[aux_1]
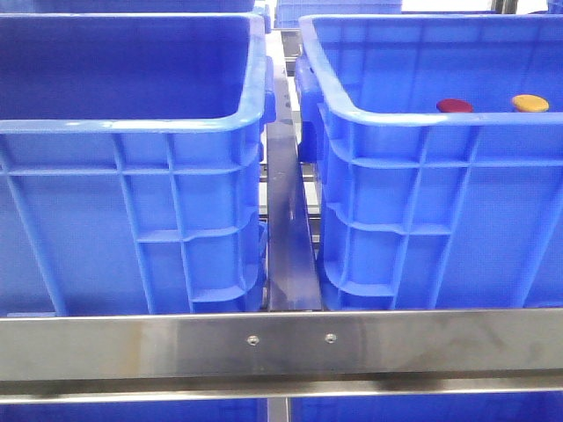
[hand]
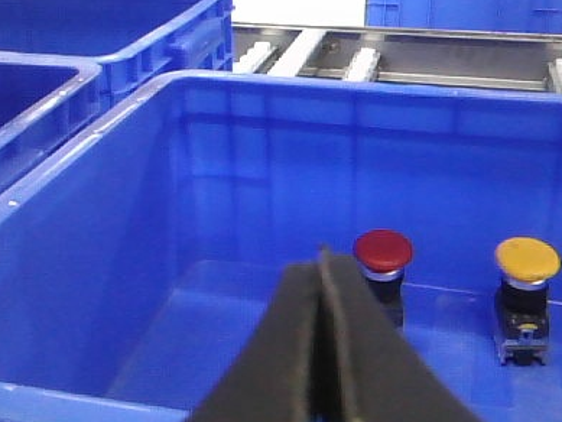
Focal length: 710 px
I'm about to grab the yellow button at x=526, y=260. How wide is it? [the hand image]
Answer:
Approximately 3.9 cm
